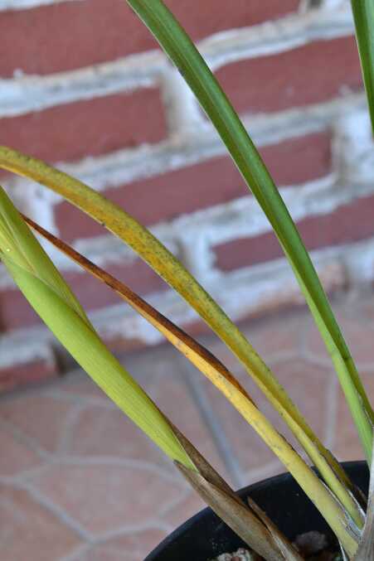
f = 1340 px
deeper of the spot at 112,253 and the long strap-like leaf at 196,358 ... The spot at 112,253.
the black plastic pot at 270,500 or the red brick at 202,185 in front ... The black plastic pot.
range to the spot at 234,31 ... 36 inches.
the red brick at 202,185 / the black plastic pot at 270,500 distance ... 15 inches.
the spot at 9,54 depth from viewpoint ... 35 inches.
